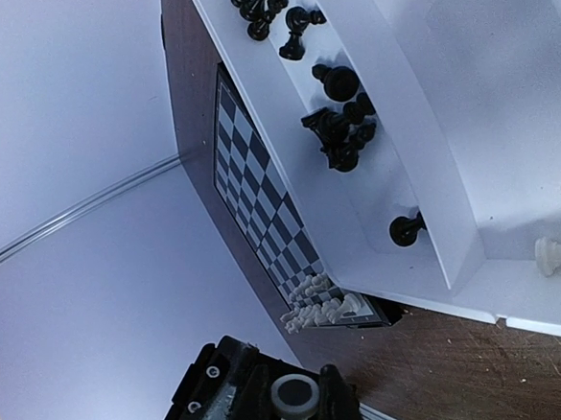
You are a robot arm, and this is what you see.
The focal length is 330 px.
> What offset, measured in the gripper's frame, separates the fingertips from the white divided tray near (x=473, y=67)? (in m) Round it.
right by 0.07, up by 0.09, forward by 0.05
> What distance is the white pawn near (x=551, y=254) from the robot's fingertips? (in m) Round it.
0.11
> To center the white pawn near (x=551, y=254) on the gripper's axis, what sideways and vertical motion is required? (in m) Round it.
right by 0.10, up by 0.03
